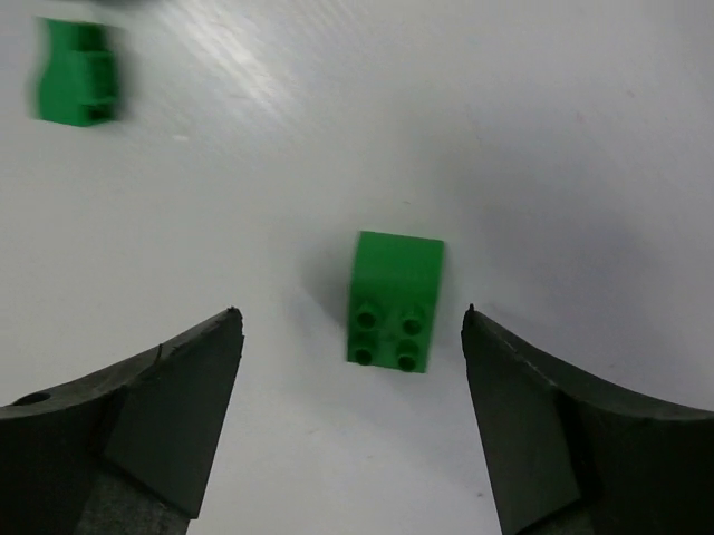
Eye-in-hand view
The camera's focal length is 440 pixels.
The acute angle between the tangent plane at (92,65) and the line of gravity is 5°.
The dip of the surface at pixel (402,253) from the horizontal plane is 60°.
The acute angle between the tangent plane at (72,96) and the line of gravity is 88°.
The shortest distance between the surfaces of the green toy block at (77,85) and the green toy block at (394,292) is 9.7 centimeters.
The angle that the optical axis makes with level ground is 61°.
